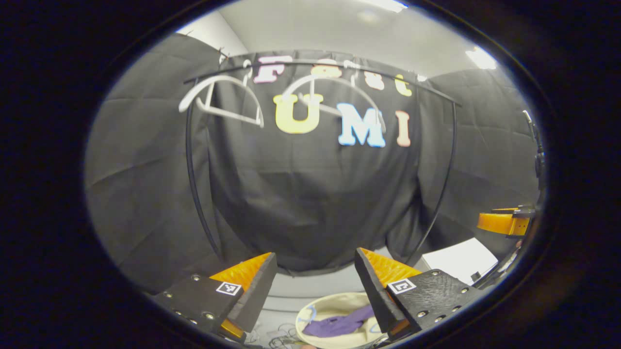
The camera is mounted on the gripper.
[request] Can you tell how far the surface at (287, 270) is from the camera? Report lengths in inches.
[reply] 37.4 inches
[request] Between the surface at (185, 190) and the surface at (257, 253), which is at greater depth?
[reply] the surface at (257, 253)
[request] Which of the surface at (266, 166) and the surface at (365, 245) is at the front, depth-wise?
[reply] the surface at (266, 166)
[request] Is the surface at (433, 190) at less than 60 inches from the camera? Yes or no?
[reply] yes
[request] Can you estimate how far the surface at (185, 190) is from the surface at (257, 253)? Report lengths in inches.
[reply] 29.3 inches
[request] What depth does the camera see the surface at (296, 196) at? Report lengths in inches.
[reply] 37.3 inches
